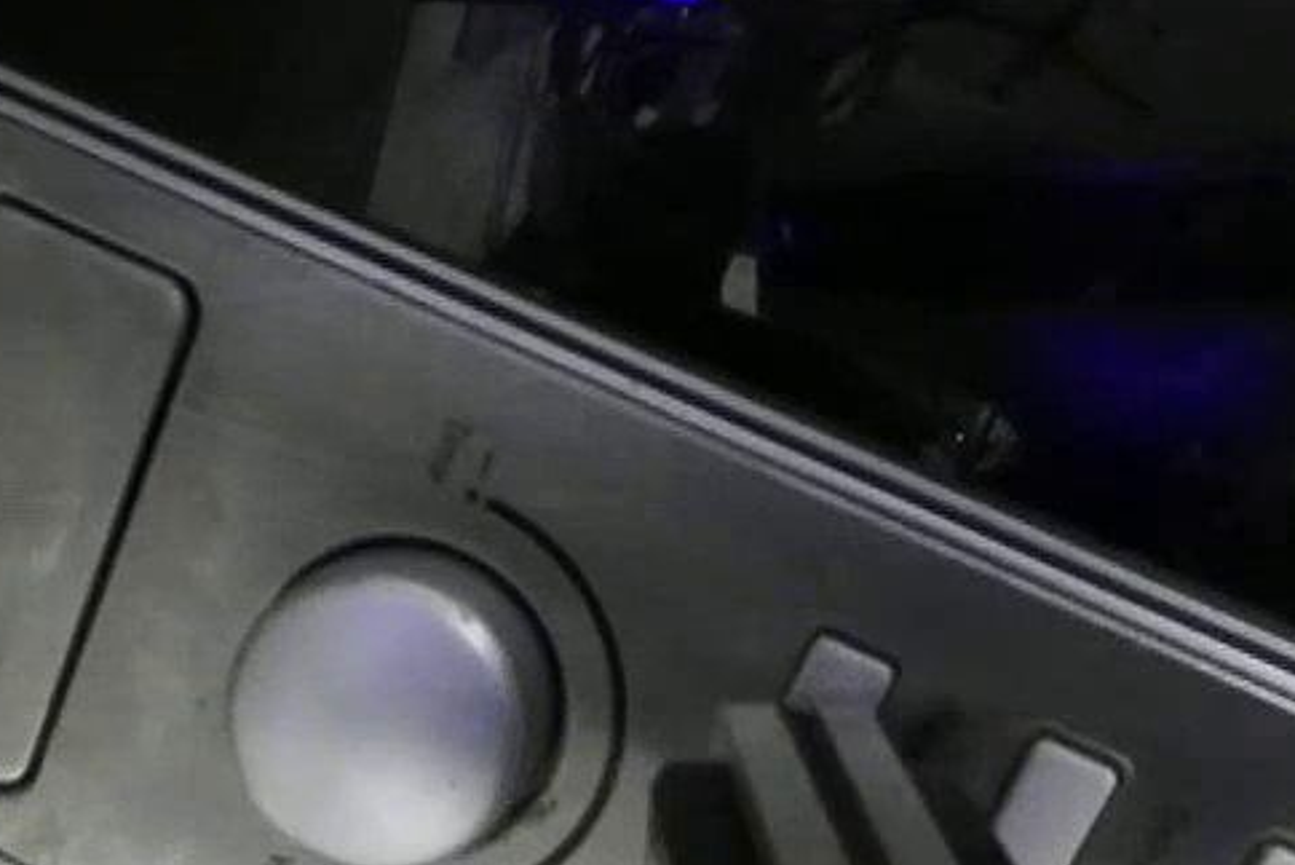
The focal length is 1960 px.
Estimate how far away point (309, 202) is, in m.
0.19
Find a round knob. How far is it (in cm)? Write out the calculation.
Pixel: (394, 708)
Endpoints: (232, 760), (552, 654)
Apparent size = √((552 − 232)² + (760 − 654)²) = 337 px
Physical size ≈ 3.3 cm
Depth = focal length × physical size ÷ apparent size = 1960 × 3.3 ÷ 337 = 19.2 cm
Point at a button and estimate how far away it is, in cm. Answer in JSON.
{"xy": [841, 670], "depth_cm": 18.4}
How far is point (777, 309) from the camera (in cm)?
18.1
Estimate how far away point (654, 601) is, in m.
0.19
